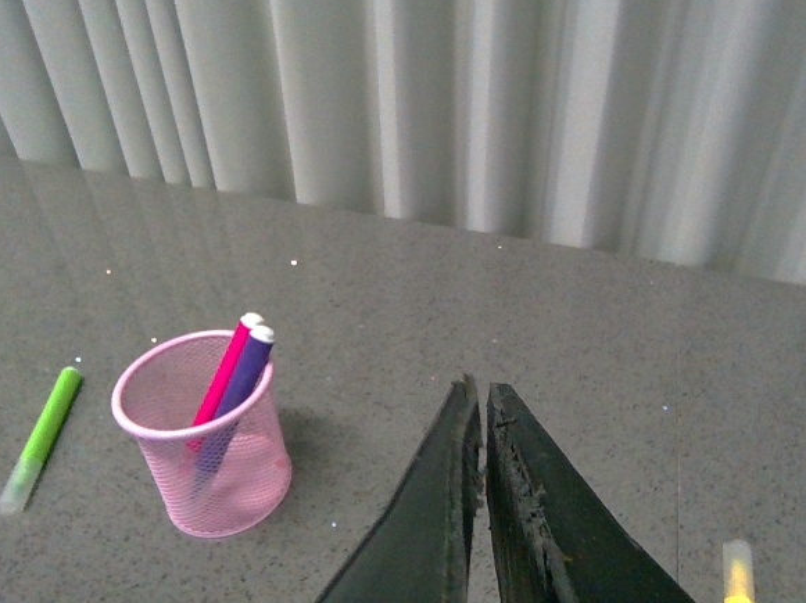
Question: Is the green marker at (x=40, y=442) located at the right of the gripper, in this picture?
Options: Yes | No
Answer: No

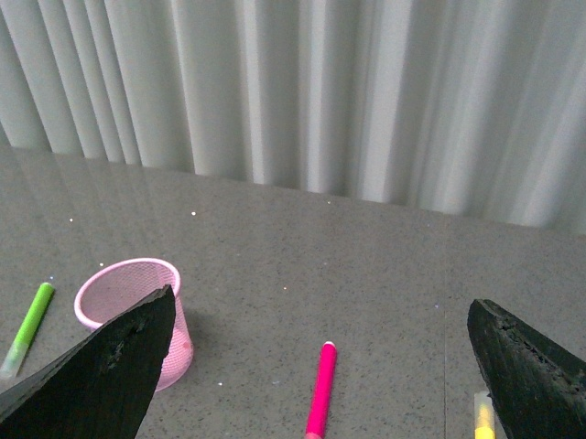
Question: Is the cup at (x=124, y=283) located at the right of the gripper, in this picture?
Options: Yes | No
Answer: No

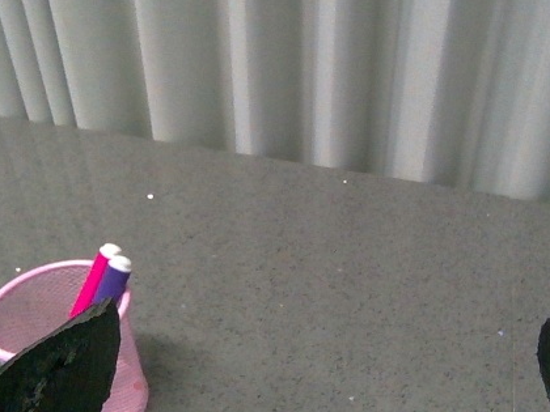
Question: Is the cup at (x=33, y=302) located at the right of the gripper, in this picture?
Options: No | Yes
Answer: No

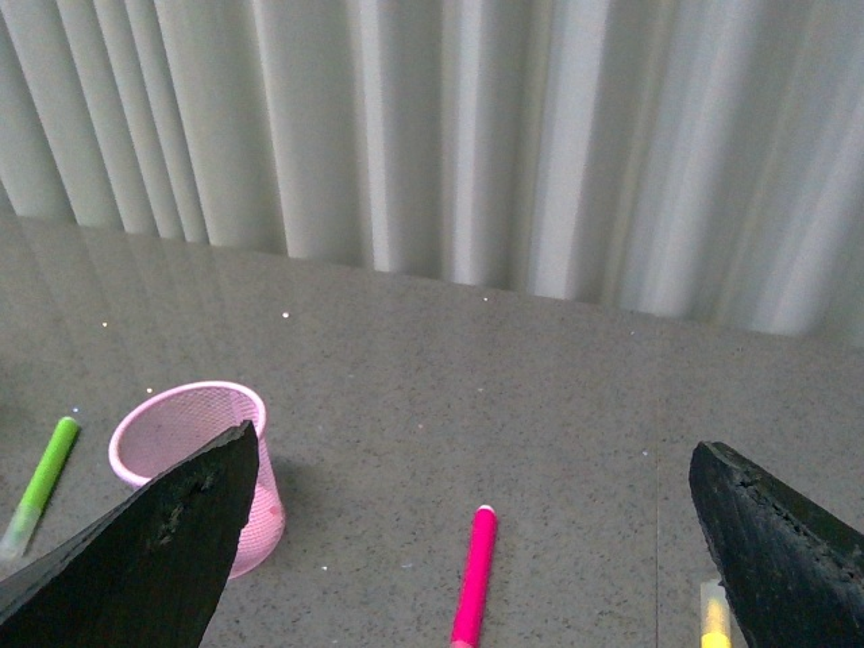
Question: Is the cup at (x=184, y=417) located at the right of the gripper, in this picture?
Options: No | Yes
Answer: No

